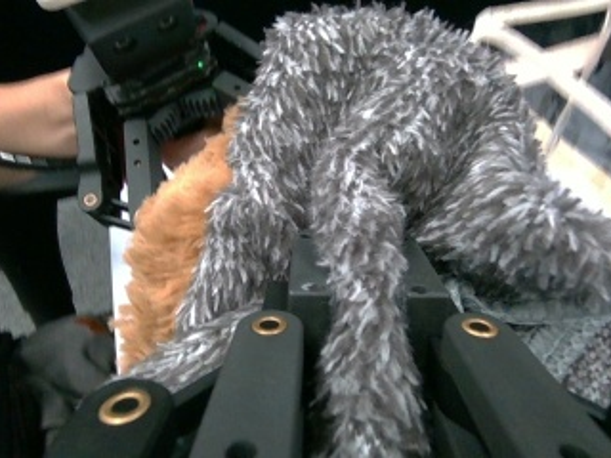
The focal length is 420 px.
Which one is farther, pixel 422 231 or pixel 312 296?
pixel 422 231

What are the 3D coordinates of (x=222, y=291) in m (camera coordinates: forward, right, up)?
(0.096, -0.019, -0.014)

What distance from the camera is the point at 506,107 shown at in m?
0.097

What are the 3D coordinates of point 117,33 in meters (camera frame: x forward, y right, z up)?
(0.161, -0.073, 0.076)

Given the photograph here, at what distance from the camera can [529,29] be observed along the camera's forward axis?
0.368 meters

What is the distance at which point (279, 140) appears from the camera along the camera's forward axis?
0.100 m

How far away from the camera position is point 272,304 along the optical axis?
83 mm

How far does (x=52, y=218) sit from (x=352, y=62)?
51.7cm

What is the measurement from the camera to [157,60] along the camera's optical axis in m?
0.185

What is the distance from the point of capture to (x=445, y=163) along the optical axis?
0.095 m

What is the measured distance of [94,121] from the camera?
7.25 inches

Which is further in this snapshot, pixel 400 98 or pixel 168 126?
pixel 168 126

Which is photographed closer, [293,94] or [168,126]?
[293,94]

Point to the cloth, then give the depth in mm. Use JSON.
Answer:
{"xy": [382, 210], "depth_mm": 83}

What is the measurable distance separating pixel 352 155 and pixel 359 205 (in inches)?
0.53

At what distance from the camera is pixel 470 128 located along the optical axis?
9.7cm

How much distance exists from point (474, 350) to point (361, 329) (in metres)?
0.018

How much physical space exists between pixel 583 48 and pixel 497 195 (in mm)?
383
